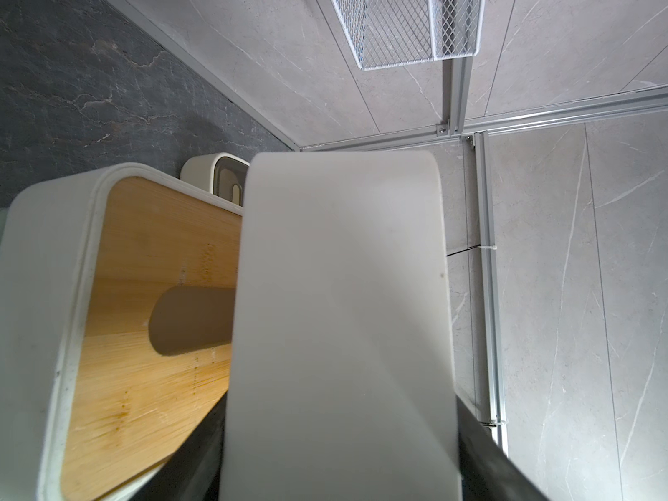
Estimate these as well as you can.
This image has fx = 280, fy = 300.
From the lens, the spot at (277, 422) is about 6.9 cm away.
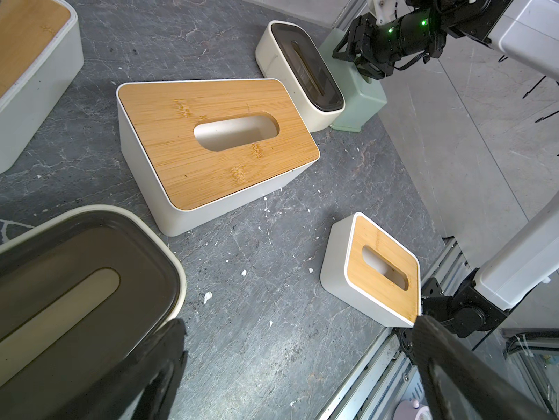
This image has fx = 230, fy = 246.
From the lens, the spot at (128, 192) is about 29.0 cm away.
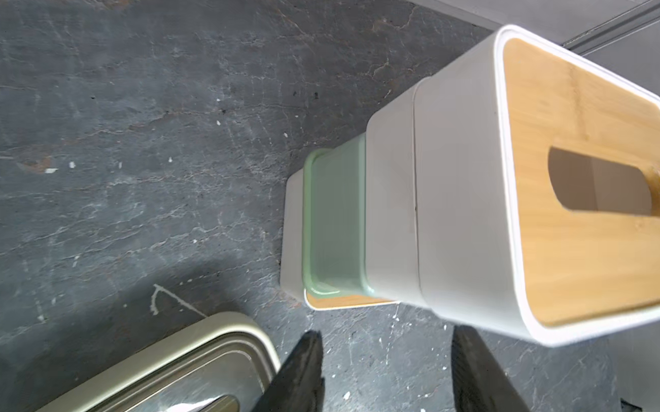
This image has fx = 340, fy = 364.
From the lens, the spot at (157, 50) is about 37.0 cm away.
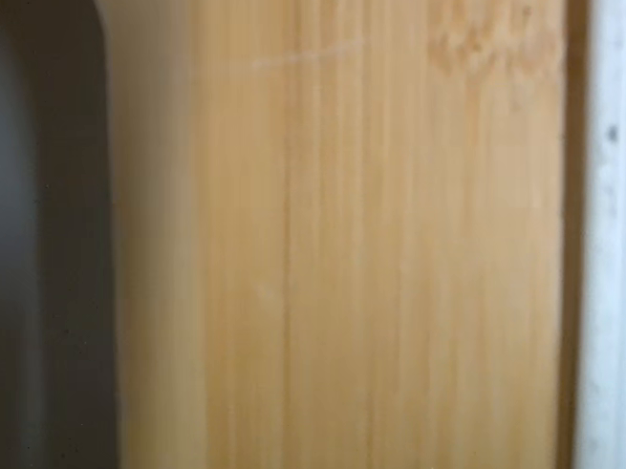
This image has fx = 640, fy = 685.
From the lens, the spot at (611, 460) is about 6.2 cm away.
